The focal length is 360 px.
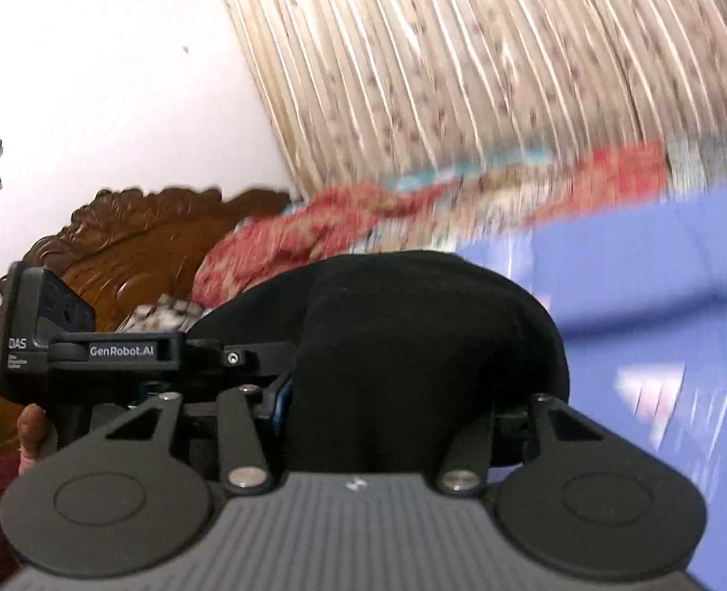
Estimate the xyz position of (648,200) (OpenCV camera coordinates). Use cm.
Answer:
(47.2, -15.1, 44.2)

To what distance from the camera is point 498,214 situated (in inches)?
28.17

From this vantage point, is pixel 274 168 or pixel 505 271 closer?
pixel 505 271

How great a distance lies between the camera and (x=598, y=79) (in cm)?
82.6

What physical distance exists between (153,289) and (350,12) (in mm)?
1331

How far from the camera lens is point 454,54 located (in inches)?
41.28

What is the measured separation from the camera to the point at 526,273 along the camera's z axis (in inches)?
21.03

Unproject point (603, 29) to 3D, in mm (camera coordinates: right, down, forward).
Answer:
(772, -832, 712)

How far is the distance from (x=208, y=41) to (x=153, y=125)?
0.552 meters

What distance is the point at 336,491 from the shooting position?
5.4 centimetres

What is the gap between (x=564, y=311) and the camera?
17.93 inches

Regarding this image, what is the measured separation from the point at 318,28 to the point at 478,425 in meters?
1.714

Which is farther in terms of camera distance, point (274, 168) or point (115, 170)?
point (274, 168)

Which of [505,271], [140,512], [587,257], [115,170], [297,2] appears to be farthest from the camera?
[297,2]

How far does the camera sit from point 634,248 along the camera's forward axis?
16.57 inches

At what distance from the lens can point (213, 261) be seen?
3.876ft

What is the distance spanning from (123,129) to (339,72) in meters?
0.931

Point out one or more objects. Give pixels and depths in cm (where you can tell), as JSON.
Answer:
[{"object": "pants", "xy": [411, 324]}, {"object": "carved wooden headboard", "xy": [135, 238], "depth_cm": 108.0}]
